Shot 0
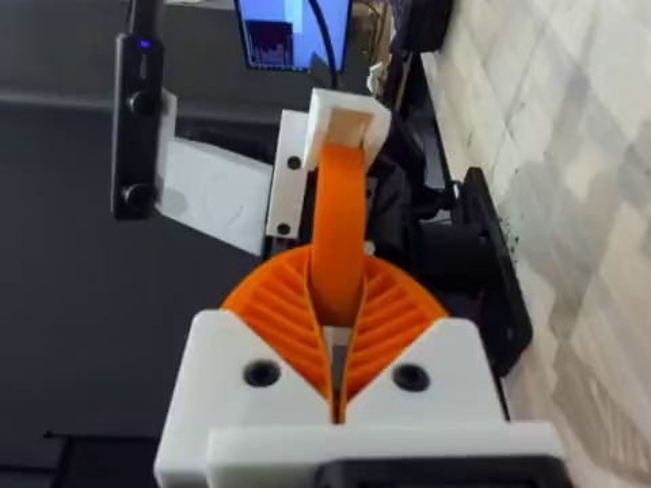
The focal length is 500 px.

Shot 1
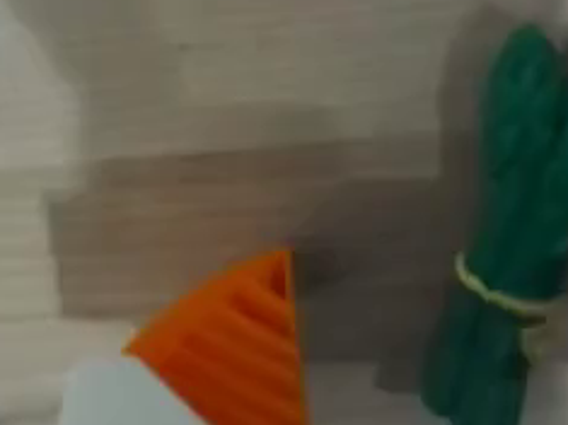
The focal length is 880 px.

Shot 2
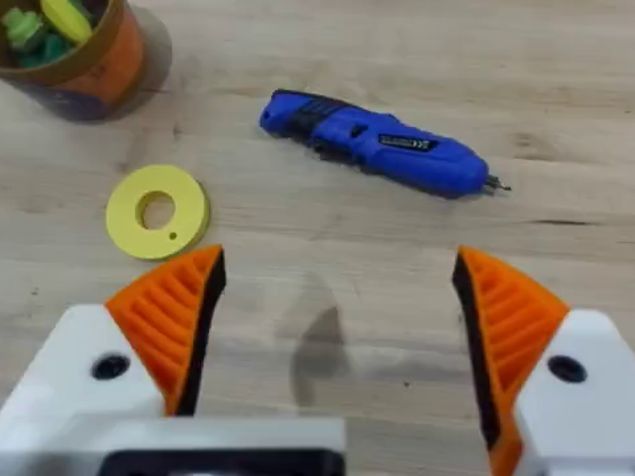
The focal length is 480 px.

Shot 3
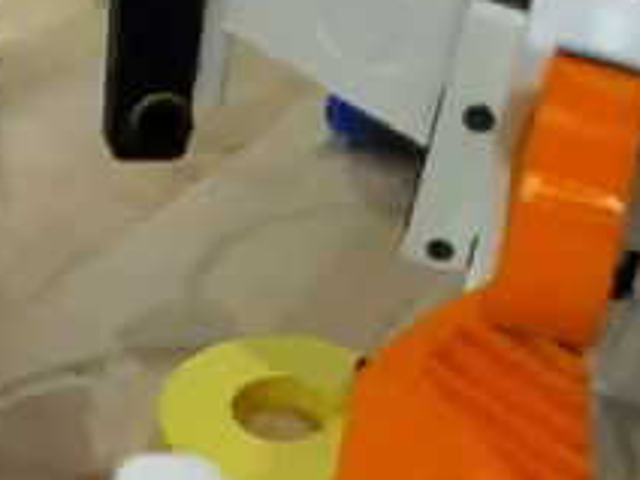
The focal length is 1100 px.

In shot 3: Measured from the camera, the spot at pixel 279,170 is 2 ft away.
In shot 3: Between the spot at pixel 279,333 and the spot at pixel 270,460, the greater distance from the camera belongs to the spot at pixel 279,333.
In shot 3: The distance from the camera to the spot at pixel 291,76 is 2 ft.
